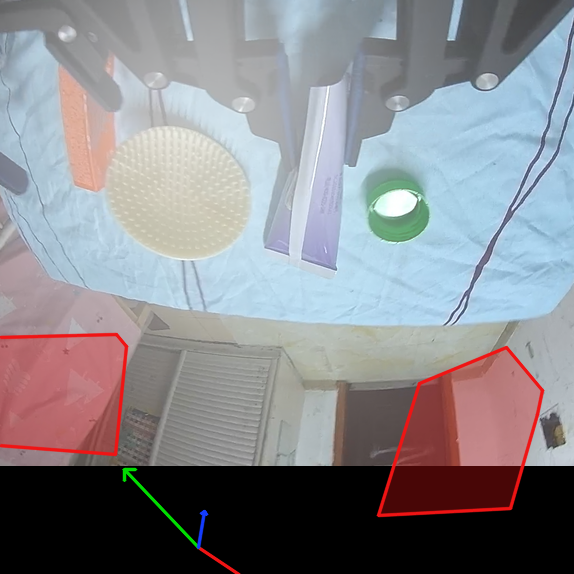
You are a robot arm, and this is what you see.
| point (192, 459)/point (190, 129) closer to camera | point (190, 129) |
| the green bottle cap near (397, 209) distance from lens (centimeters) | 14.6 |
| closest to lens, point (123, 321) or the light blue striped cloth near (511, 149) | light blue striped cloth near (511, 149) |
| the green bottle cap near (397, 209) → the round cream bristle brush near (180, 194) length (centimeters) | 11.3 |
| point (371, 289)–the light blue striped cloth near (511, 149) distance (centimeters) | 12.7 |
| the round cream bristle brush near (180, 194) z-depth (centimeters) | 13.9 |
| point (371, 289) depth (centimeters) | 19.1 |
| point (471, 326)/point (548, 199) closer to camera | point (548, 199) |
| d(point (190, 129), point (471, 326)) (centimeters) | 181.6 |
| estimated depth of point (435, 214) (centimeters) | 14.4 |
